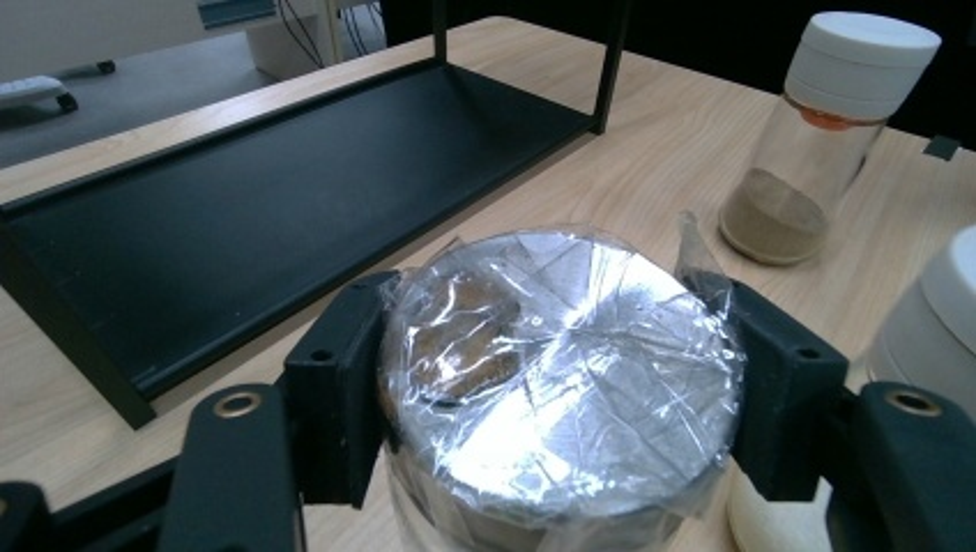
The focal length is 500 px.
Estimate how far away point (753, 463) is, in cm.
7.9
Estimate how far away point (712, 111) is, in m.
0.582
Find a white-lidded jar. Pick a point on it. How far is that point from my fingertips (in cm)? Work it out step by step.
Where the fingertips would meet: at (530, 310), depth ≈ 11.4 cm
White-lidded jar: at (866, 51), depth ≈ 27.6 cm
Forward = object depth - fingertip depth = 27.6 - 11.4 = 16.2 cm
Right of the fingertips ≈ 20.1 cm
Down from the fingertips ≈ -13.3 cm
Straight-line distance = √(forward² + right² + down²) = √(16.2² + 20.1² + (-13.3)²) = 29.0 cm
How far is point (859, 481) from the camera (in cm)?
6.4
